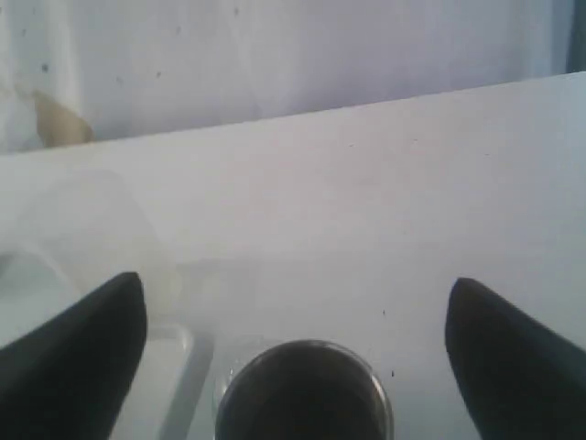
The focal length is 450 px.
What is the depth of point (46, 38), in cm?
75.1
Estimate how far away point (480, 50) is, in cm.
70.6
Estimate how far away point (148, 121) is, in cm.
83.0
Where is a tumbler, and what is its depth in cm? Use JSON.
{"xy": [302, 395], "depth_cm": 26.7}
